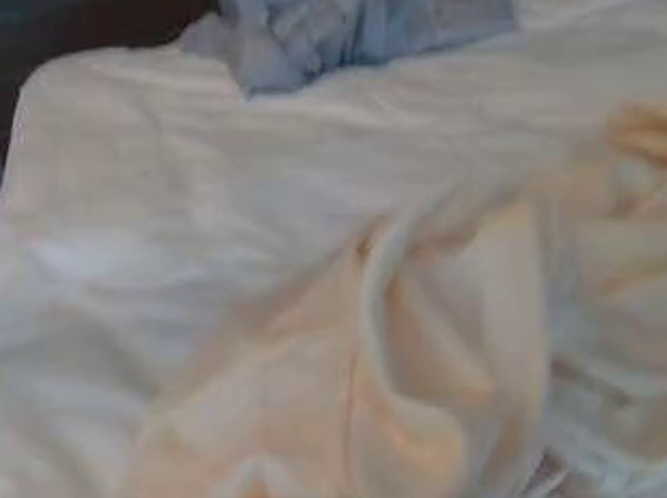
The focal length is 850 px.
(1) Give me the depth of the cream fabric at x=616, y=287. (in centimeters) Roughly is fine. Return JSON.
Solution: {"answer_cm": 38}
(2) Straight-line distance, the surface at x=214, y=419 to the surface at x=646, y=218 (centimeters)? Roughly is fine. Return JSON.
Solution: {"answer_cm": 24}
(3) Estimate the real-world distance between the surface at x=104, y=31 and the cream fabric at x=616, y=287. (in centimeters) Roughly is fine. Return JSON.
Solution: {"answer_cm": 285}
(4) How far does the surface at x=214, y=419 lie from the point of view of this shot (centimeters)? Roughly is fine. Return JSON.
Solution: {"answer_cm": 31}
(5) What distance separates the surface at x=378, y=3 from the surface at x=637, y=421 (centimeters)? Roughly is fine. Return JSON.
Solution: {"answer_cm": 92}
